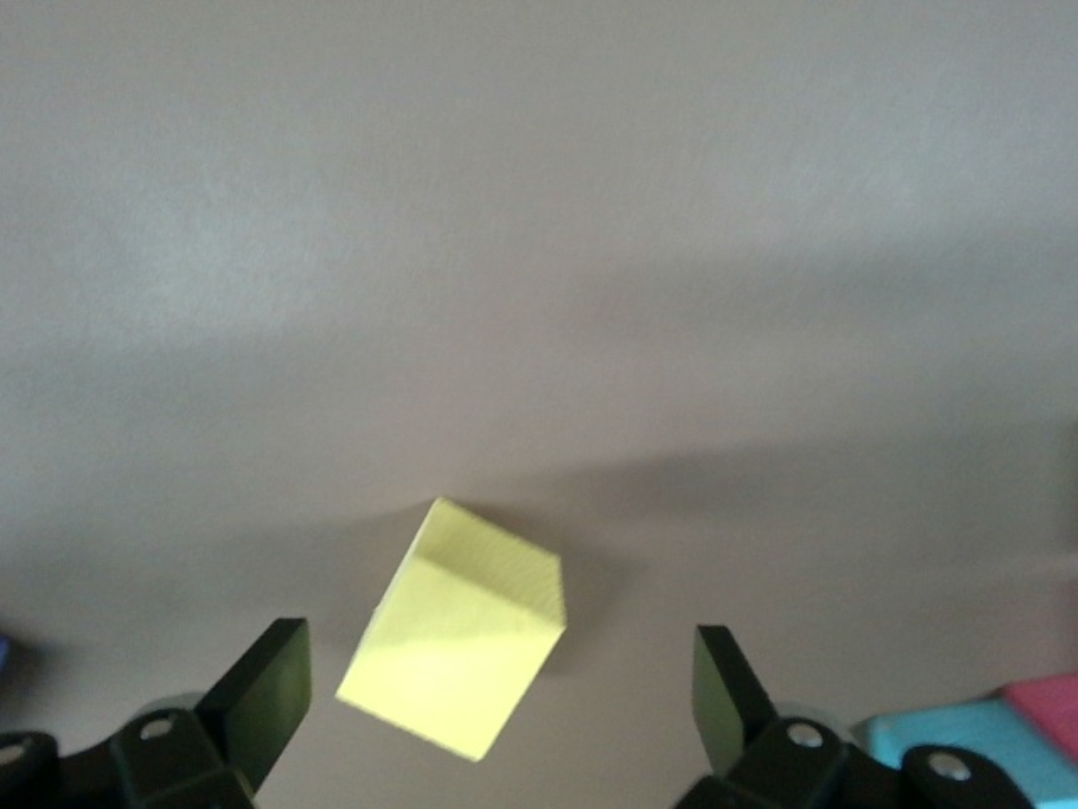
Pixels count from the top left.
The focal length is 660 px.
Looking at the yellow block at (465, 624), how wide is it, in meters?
About 0.061 meters.

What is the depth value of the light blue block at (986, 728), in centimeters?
The depth is 28.6 centimeters.

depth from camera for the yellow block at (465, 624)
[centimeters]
Somewhere near 22.9 centimeters.

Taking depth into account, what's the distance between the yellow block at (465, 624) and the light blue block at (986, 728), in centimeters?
Estimated: 23.9 centimeters.

